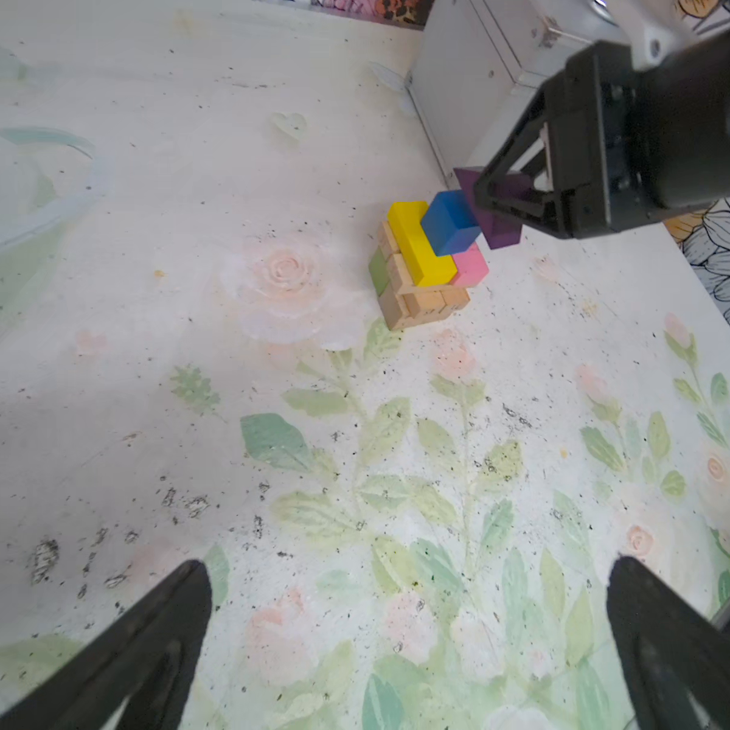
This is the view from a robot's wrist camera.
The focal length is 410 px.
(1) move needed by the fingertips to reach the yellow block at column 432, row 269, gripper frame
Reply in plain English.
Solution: To get to the yellow block at column 432, row 269: 1.8 centimeters to the right, 0.6 centimeters up and 22.0 centimeters forward.
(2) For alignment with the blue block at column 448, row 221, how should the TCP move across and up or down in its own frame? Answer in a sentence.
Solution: In the gripper's frame, pointing the fingers straight at the blue block at column 448, row 221 calls for a shift of 2.8 centimeters to the right and 3.7 centimeters up.
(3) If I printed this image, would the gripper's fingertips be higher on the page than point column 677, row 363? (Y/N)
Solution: N.
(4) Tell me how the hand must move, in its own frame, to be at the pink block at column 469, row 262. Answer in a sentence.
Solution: I'd say 4.6 centimeters to the right, 0.6 centimeters up and 23.9 centimeters forward.
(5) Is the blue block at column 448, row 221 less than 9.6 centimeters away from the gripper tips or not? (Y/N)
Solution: N
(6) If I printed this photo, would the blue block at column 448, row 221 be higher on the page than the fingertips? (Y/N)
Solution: Y.
